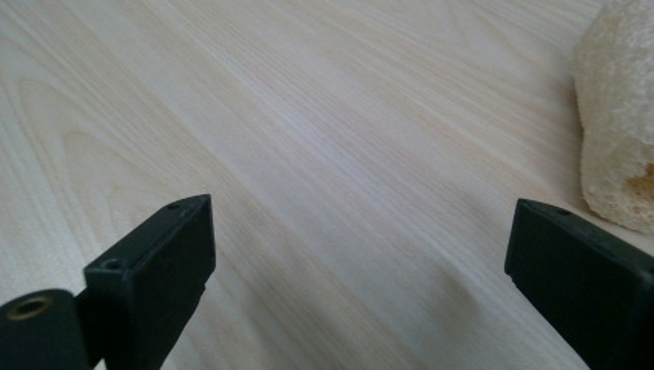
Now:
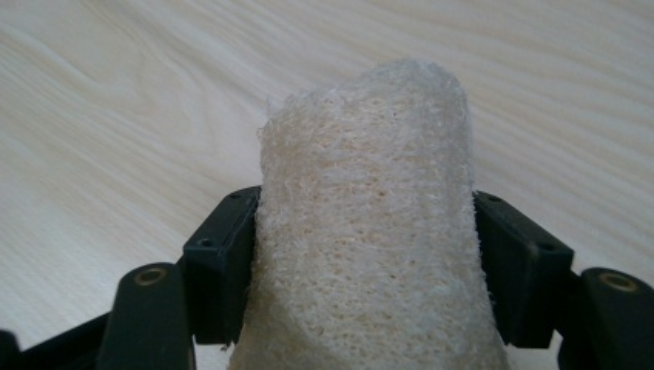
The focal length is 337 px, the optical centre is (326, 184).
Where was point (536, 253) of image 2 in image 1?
on the gripper
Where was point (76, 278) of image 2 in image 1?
[352, 113]
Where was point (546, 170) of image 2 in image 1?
out of view
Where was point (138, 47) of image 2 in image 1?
out of view
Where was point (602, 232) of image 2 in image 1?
out of view
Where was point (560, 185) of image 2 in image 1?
out of view
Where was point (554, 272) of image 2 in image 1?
on the gripper
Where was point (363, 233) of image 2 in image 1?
out of view
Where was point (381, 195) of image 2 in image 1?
out of view
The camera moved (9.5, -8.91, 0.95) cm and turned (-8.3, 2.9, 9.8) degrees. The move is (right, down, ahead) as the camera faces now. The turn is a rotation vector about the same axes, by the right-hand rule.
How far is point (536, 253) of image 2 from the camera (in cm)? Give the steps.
Match in image 1: it moves with the camera, so can't triangulate
Estimated depth ~ 6.6 cm
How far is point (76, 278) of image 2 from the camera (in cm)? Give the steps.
Match in image 1: (352, 113)
Lens distortion: small
With the camera's turn undone = (352, 113) rotated by (8.3, -2.9, -9.8) degrees = (318, 58)
Parallax in x = 318 - 76 = 242 px
Pixels from centre = 318 - 326 = -8 px
Depth = (focal length * move right - pixels from centre * move ahead) / parallax = (337 * 9.5 - (-8) * 0.95) / 242 = (3201.5 - (-7.6)) / 242 = 3209.1 / 242 = 13.3 cm
